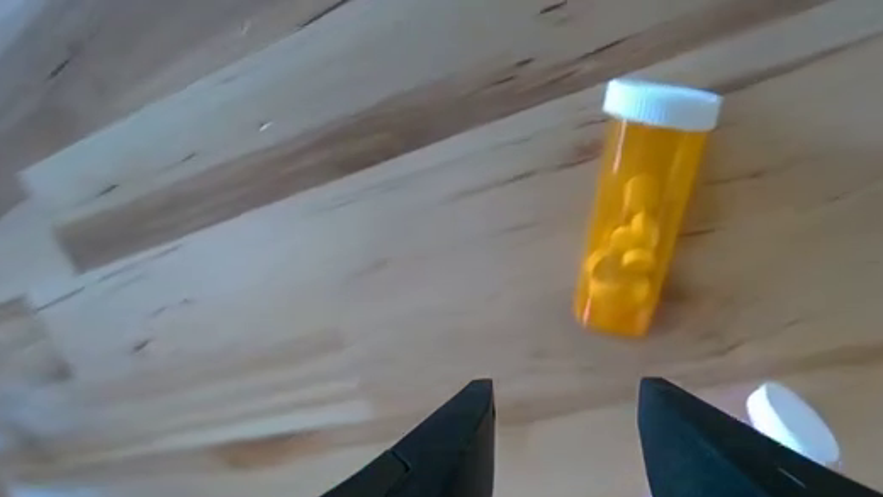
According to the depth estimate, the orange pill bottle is 6 inches from the camera.
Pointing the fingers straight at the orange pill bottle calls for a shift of 1 inch right and 1 inch up.
